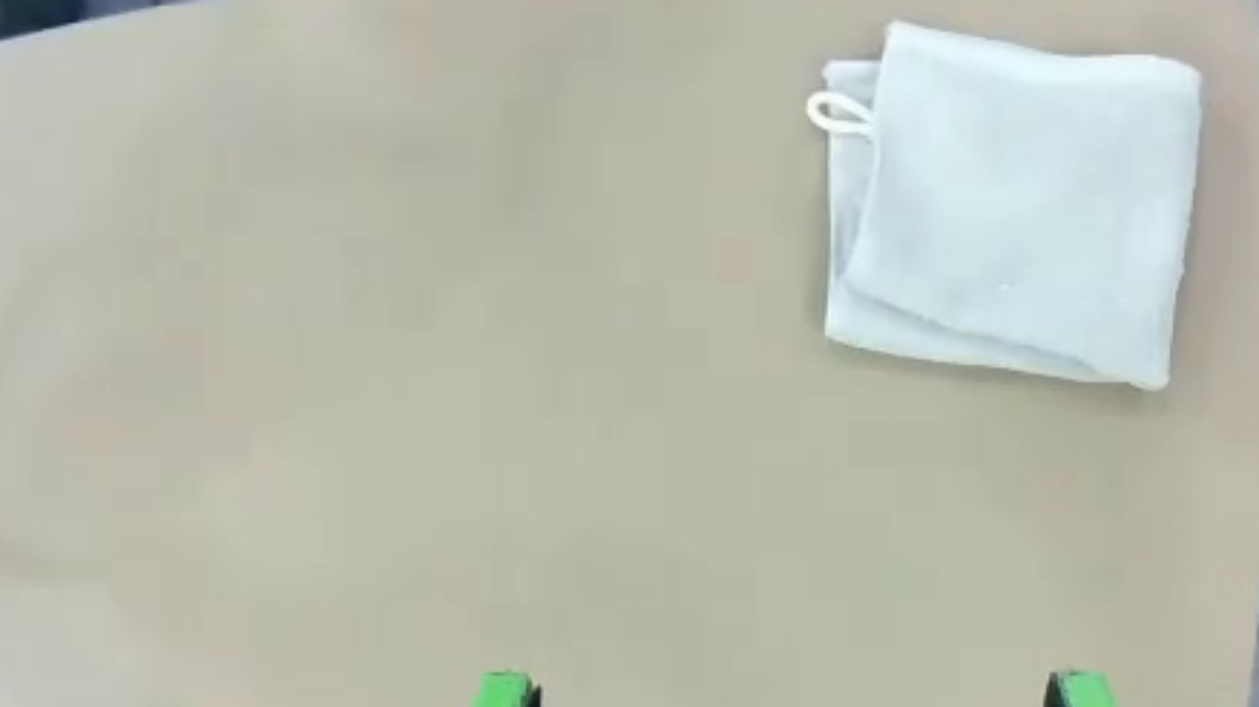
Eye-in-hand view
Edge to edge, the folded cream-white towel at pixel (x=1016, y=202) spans 189 millimeters.
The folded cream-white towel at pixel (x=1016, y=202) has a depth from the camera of 501 millimeters.
